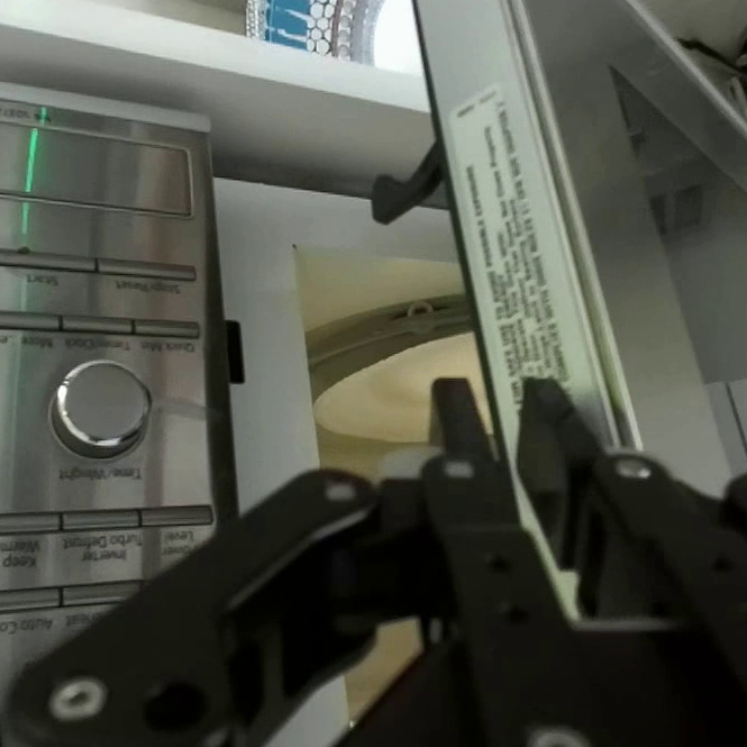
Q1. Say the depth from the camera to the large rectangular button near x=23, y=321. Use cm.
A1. 25.7

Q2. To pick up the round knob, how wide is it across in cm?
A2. 2.7

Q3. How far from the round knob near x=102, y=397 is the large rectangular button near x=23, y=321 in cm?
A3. 3.7

